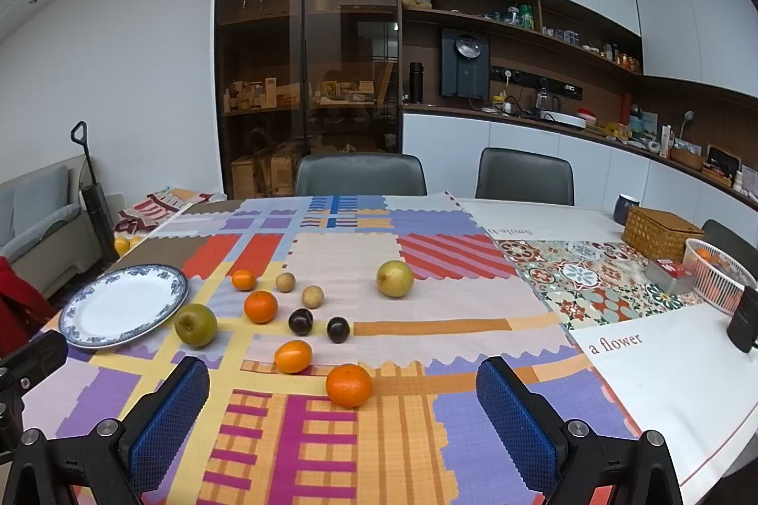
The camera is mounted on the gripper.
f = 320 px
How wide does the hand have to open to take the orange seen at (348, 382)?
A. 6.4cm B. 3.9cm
B
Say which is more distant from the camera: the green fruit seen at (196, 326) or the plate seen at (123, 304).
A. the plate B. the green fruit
A
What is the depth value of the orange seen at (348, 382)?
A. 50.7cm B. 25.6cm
B
